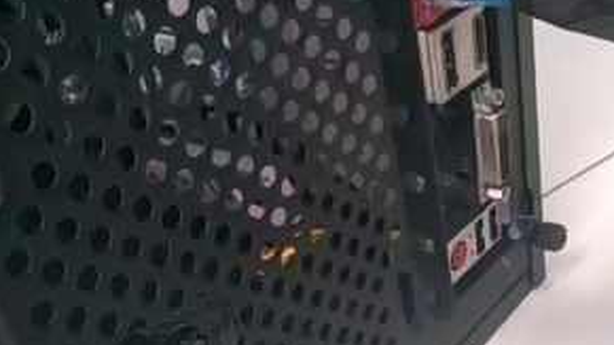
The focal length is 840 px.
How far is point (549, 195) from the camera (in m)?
0.33
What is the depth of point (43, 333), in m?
0.14
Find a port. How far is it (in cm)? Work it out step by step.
Location: (447, 49)
Edges: (451, 20), (455, 94)
Apparent span = √((455 − 451)² + (94 − 20)²) = 74 px
Actual span ≈ 2.0 cm
Distance from the camera = focal length × actual span ÷ apparent span = 840 × 2.0 ÷ 74 = 22.7 cm
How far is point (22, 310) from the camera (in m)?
0.14
